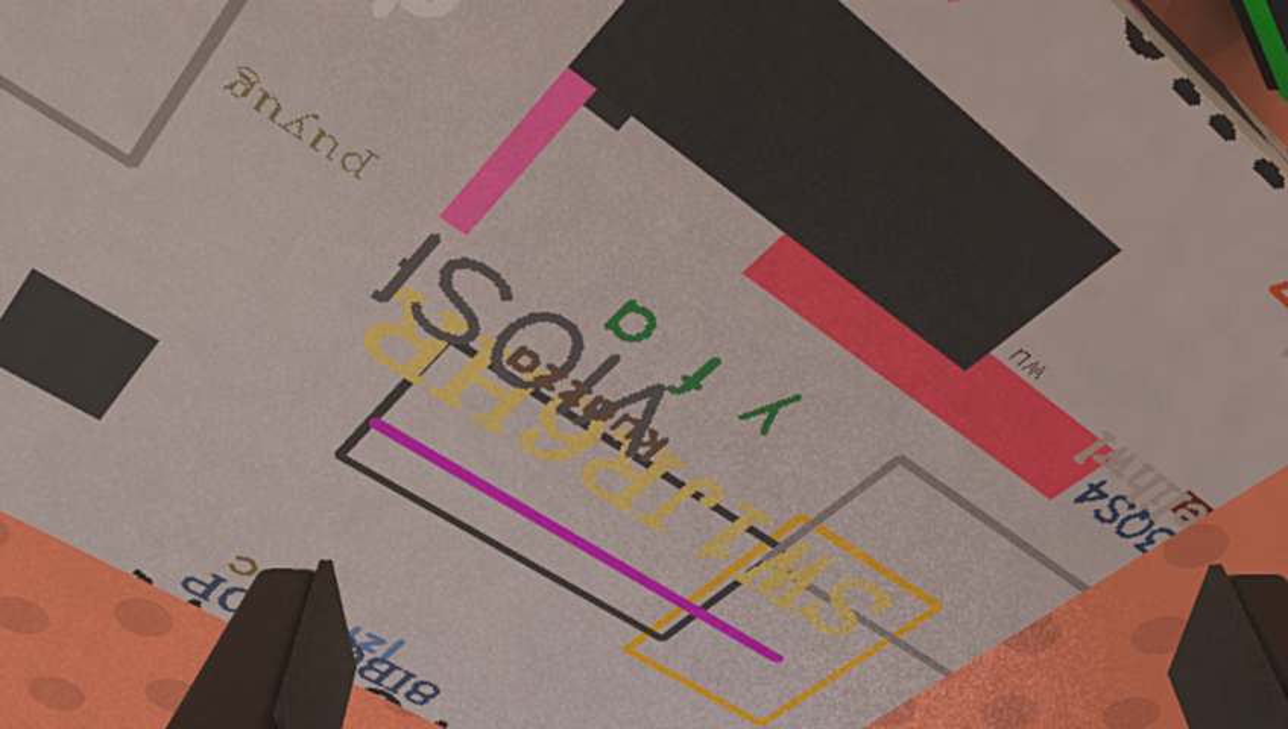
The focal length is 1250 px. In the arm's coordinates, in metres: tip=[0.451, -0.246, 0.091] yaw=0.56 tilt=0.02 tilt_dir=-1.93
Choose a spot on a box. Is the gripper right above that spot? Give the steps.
Box: pixel (634, 328)
Going straight down, the gripper lands at: (743, 273)
Error right in the image ≈ -0.015 m
Error up in the image ≈ -0.009 m
Image right, in the arm's axes = (cos(yaw), sin(yaw)) = (cos(0.56), sin(0.56)) = (0.847, 0.531)
Image up, in the arm's axes = (-sin(yaw), cos(yaw)) = (-0.531, 0.847)
Move = error right · image right + error up · image up = -0.015 · (0.847, 0.531) + (-0.009) · (-0.531, 0.847) = (-0.008, -0.016) m
Goal = tip + move = (0.451, -0.246) + (-0.008, -0.016) = (0.443, -0.262) m
Distance to move = √((-0.008)² + (-0.016)²) = 0.018 m
Lined up (within 0.02 m)? 0.018 < 0.02, so yes
